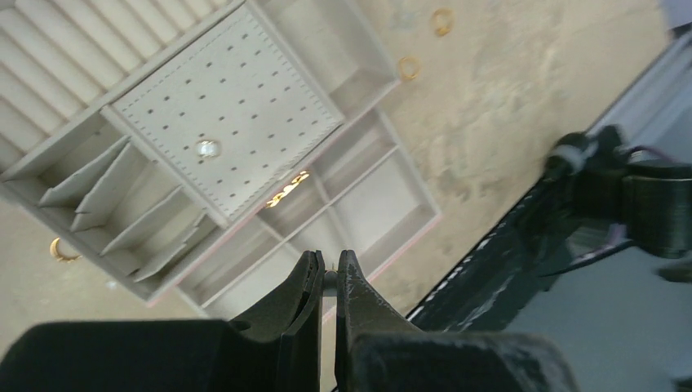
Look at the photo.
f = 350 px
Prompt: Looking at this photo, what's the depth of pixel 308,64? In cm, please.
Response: Approx. 26.4 centimetres

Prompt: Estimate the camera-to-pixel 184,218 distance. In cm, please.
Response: Approx. 22.8 centimetres

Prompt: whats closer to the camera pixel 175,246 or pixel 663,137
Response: Pixel 175,246

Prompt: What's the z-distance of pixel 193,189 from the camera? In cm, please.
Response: Approx. 21.7 centimetres

